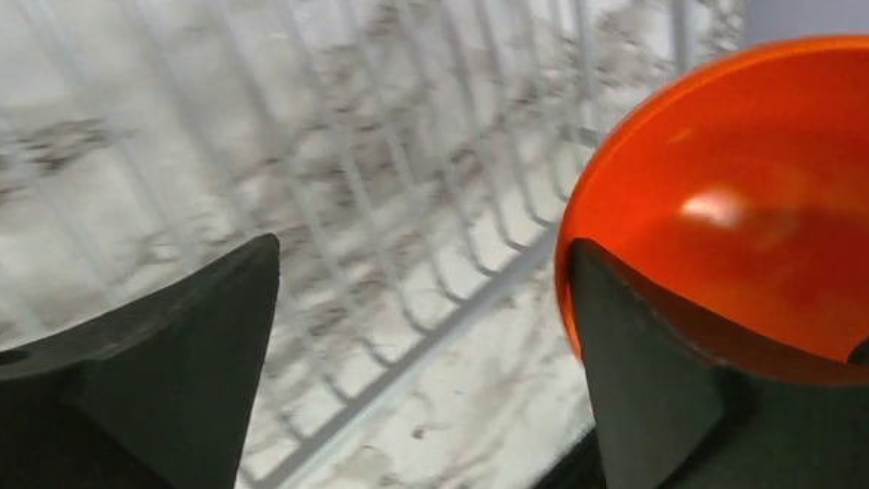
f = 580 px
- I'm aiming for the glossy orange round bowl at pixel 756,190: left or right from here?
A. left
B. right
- B
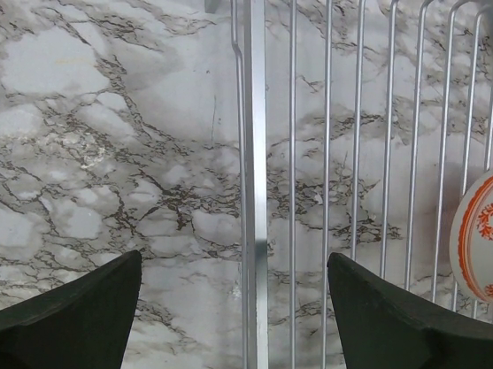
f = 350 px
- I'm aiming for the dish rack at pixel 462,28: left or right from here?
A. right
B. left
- A
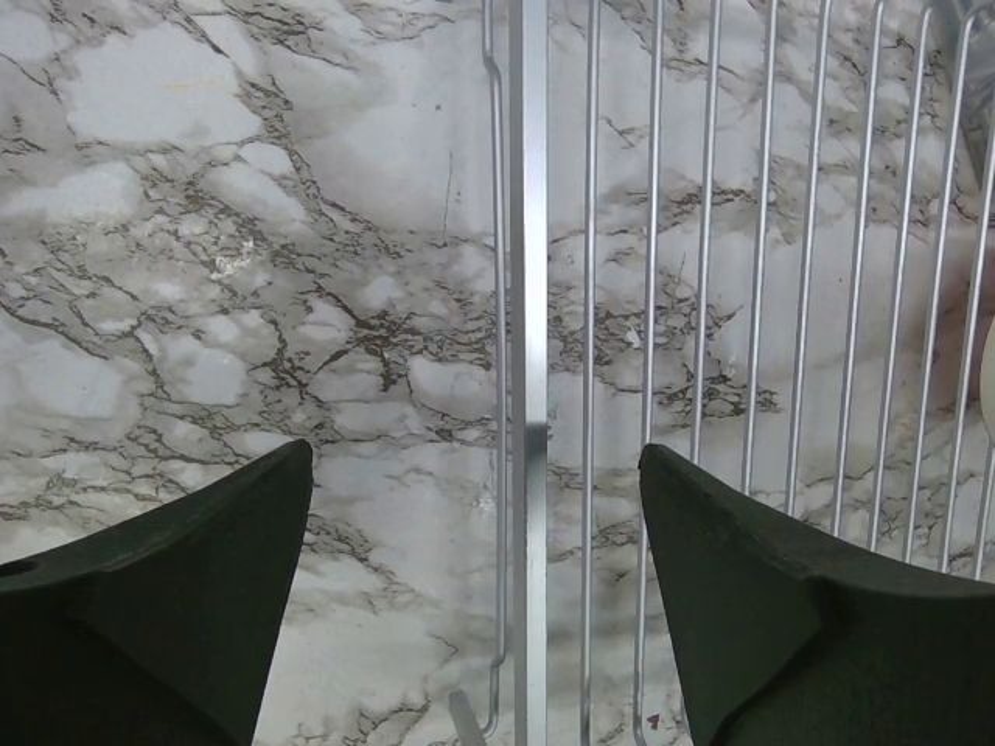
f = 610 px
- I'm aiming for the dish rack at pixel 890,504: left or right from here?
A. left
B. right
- B
